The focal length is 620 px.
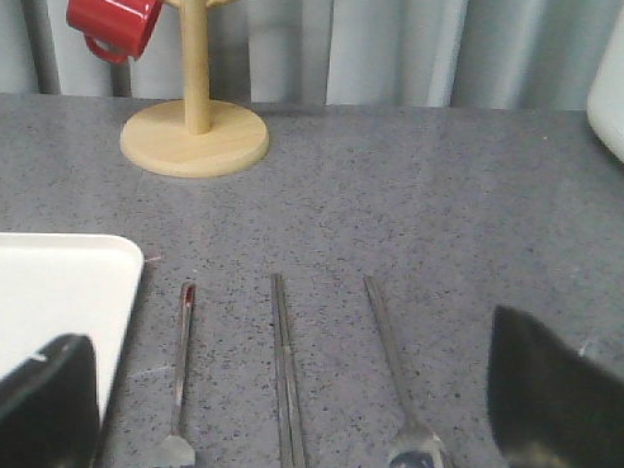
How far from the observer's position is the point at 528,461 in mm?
104

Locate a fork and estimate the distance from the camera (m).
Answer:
(178, 422), 0.362 m

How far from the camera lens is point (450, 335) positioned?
0.44 m

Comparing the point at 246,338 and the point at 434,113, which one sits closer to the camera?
the point at 246,338

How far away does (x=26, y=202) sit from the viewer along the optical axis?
0.52 metres

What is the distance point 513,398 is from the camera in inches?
4.23

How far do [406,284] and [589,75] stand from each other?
1.360 ft

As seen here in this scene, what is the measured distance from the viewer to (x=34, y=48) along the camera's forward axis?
691 mm

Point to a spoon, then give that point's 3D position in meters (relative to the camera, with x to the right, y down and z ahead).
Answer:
[407,406], at (0.057, 0.103, 0.384)

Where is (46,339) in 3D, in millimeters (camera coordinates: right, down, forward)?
(-172, 68, 403)

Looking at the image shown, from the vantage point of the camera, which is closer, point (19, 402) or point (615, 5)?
point (19, 402)

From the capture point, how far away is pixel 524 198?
583mm

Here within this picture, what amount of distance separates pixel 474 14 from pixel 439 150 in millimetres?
173

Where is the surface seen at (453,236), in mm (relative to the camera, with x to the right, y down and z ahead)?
(118, 2, 528)

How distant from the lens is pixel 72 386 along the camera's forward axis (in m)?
0.10

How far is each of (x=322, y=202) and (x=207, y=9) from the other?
20.4cm

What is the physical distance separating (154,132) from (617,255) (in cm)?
43.0

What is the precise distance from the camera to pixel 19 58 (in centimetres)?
68.1

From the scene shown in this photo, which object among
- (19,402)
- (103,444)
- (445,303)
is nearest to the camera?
(19,402)
